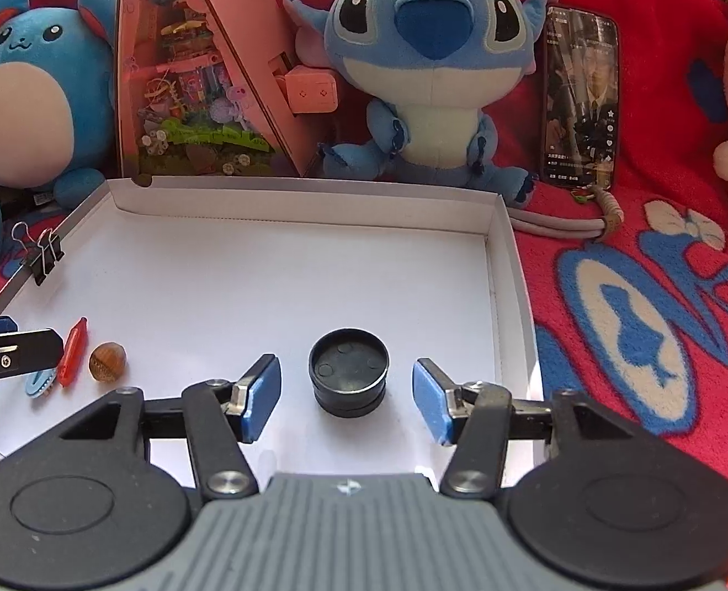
Euclidean point <299, 434>–point <667, 65> (centimeters) = 42.3
depth margin point <209, 241> over point <498, 410> (centimeters) = 18.0
point <631, 135> camera range (centimeters) = 30.0
farther target (point <322, 402>, point <667, 65>) = point <667, 65>
